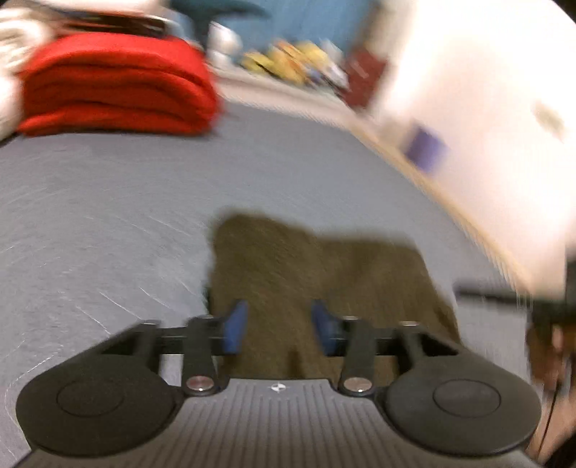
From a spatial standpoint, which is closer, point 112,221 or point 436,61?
point 112,221

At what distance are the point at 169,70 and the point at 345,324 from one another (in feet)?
2.44

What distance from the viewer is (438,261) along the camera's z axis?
0.55 meters

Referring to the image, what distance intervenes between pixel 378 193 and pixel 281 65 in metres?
1.06

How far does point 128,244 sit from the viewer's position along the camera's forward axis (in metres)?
0.32

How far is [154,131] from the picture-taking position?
2.095ft

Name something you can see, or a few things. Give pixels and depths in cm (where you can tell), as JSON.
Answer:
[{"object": "olive-brown corduroy pants", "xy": [316, 281]}, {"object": "folded red blanket", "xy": [115, 86], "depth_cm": 54.1}]

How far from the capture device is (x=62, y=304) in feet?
0.72

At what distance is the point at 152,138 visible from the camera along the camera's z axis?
1.979ft

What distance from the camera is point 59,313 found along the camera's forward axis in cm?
21.1

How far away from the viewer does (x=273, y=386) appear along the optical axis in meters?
0.06

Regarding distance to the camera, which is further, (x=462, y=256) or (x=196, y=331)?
(x=462, y=256)

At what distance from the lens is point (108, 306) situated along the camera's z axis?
0.24 metres

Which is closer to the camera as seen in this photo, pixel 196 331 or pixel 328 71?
pixel 196 331

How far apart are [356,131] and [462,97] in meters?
0.68

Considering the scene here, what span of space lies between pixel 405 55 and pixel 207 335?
1888mm

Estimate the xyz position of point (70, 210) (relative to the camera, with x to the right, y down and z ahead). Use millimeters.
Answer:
(-331, -49, 327)

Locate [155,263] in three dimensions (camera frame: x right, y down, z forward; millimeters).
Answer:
(-160, 29, 316)
